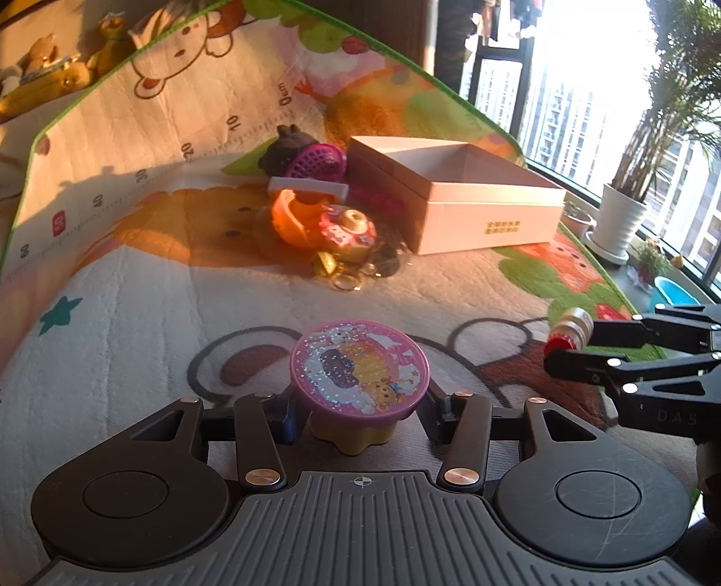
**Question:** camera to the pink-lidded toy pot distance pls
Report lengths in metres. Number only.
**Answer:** 0.117

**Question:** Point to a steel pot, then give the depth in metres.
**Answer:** Not found.

